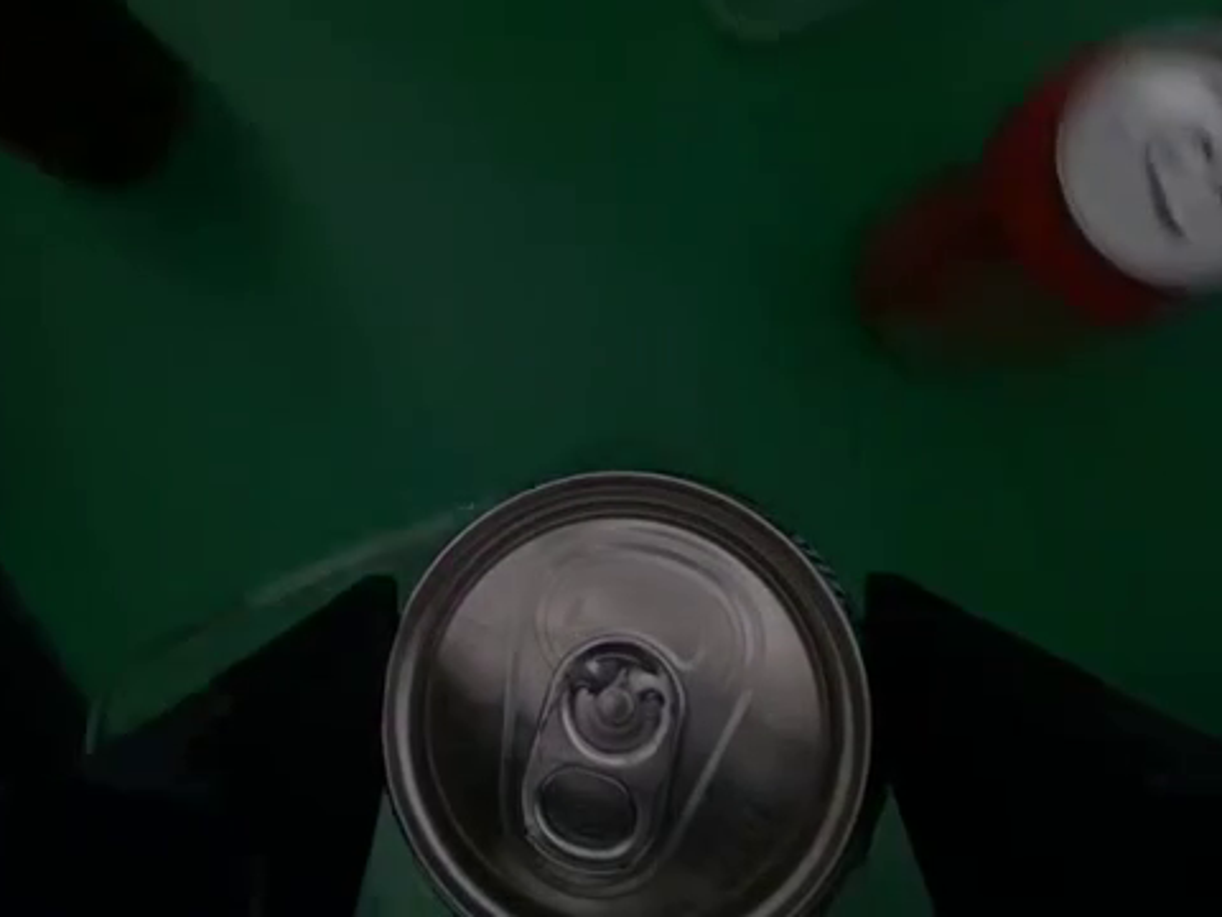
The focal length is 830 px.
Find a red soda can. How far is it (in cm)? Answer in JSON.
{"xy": [1136, 199], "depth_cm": 17.2}
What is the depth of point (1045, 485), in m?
0.296
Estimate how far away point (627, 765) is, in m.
0.091
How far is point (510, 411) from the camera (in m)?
0.309
